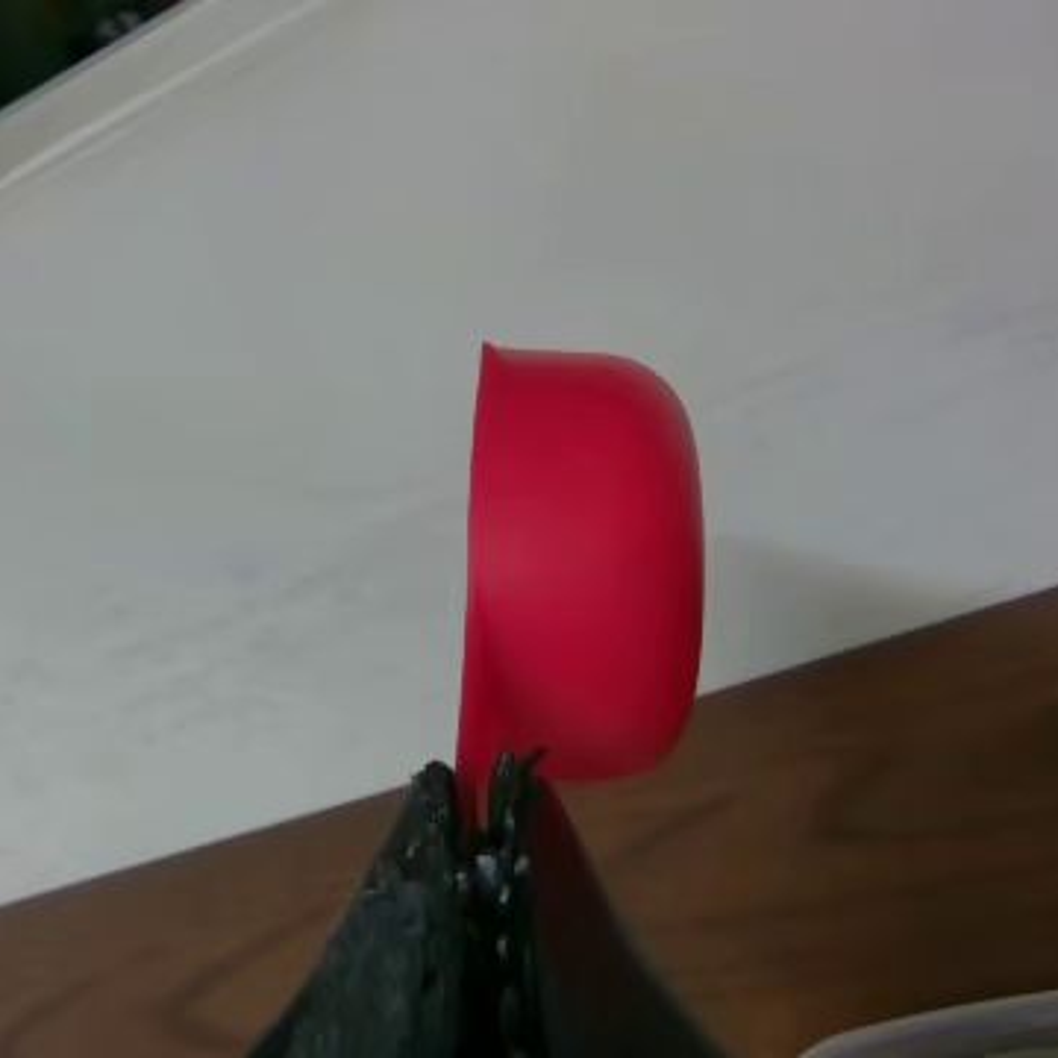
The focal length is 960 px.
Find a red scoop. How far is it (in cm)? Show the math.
Location: (589, 498)
Edges: (574, 776), (596, 356)
Span in the image = sqrt((596 - 574)^2 + (776 - 356)^2) = 421 px
Physical span ≈ 4.8 cm
Depth = focal length * physical span / span in the image = 960 * 4.8 / 421 = 10.9 cm
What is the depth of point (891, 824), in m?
0.39
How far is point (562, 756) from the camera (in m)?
0.10
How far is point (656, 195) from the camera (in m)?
0.37
